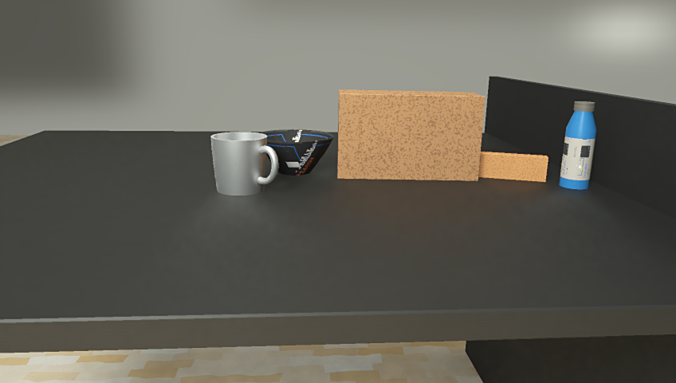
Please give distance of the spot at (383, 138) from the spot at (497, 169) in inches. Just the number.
8.2

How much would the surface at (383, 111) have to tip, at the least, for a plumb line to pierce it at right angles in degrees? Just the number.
90

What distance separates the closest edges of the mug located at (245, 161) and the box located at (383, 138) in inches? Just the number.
5.0

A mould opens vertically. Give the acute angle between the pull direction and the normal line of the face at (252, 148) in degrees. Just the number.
88

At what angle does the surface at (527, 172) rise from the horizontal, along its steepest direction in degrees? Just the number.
90

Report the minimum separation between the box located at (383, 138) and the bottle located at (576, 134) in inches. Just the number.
5.2

